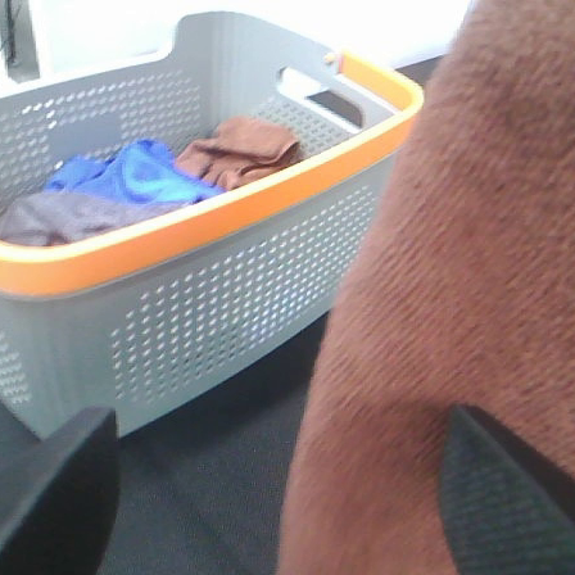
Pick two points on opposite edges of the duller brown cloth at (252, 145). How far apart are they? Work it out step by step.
Physical span: about 10.2 cm
Edges: (191, 173), (288, 129)
Apparent span = sqrt((288 - 191)^2 + (173 - 129)^2) = 107 px
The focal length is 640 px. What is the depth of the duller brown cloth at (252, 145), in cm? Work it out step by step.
Distance from the camera = focal length * physical span / apparent span = 640 * 10.2 / 107 = 61.0 cm
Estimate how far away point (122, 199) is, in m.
0.555
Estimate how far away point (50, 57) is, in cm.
66.1
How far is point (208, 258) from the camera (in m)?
0.398
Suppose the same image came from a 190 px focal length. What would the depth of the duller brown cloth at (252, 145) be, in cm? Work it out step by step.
Distance from the camera = focal length * physical span / apparent span = 190 * 10.2 / 107 = 18.1 cm
